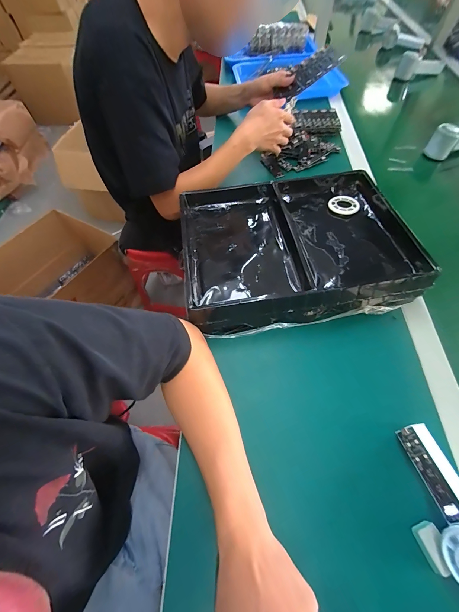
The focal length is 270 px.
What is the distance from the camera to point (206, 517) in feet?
1.064

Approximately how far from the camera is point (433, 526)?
0.937 feet

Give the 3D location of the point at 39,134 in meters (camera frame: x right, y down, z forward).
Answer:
(-1.474, -1.327, 2.056)

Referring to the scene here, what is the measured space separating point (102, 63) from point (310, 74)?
1.447 ft

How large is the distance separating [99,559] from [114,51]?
75.4 cm

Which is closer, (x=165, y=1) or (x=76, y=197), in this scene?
(x=165, y=1)

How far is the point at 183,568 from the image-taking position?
328mm

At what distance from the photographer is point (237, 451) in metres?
0.312

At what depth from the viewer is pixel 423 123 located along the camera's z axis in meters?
1.200

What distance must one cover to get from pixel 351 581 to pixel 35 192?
7.769ft

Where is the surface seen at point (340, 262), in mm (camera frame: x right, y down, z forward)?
(183, -72, 435)

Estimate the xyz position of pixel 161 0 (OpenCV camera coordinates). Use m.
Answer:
(-0.123, -0.550, 0.477)

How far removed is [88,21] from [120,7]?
0.238ft

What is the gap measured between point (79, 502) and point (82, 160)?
63.94 inches

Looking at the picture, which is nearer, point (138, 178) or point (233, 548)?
point (233, 548)

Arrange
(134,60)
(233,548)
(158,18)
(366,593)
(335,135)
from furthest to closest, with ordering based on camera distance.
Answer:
(335,135)
(158,18)
(134,60)
(366,593)
(233,548)

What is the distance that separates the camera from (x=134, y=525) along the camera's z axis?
43.6 cm

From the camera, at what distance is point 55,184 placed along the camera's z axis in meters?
1.782

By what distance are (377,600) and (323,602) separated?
65mm

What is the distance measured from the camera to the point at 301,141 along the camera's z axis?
0.669 m

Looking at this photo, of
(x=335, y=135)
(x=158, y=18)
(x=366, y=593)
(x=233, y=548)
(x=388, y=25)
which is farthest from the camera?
(x=388, y=25)

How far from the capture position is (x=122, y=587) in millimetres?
412

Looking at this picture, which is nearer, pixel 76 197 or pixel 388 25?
pixel 388 25
